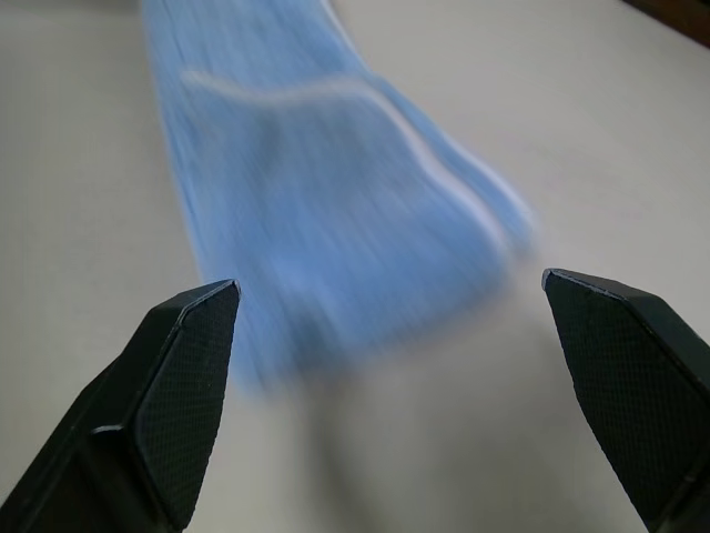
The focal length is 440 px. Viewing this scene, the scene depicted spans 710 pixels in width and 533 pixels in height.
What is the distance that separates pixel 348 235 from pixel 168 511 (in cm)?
12.4

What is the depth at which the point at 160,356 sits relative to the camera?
0.065 m

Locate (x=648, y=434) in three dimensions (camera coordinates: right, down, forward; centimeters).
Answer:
(4.6, 2.6, 6.7)

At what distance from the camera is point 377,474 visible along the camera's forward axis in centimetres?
13.0

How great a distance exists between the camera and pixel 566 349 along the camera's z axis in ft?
0.310

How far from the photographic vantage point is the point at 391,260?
170mm

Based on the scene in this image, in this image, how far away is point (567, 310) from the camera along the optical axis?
0.094 meters

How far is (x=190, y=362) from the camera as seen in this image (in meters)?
0.073

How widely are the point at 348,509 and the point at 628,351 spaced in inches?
3.49

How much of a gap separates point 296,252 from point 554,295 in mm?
97

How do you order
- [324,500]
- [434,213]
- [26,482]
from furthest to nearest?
1. [434,213]
2. [324,500]
3. [26,482]

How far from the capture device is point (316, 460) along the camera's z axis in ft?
0.429

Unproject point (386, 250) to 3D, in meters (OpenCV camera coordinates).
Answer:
(0.015, -0.006, 0.173)

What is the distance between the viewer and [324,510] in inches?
4.83

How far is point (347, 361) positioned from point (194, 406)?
0.257 ft

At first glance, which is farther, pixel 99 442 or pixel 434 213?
pixel 434 213

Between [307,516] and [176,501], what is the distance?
0.065 metres

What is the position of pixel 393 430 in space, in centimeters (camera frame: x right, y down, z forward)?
(1.4, 5.2, 13.7)

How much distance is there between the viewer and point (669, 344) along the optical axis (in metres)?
0.065

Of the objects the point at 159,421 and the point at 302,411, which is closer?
the point at 159,421

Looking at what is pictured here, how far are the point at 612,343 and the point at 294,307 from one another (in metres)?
0.102

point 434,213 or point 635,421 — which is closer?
point 635,421

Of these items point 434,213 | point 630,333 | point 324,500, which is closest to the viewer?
point 630,333
